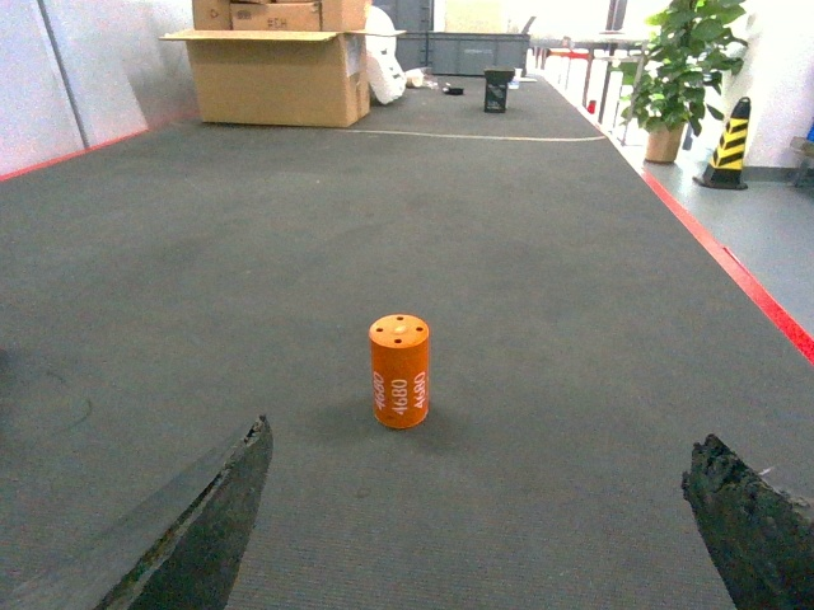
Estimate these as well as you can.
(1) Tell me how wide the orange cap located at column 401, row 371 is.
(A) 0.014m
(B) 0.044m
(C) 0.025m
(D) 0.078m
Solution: B
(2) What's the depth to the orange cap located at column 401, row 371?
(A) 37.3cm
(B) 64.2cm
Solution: A
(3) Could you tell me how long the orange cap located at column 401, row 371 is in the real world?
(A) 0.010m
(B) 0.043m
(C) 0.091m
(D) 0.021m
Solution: C
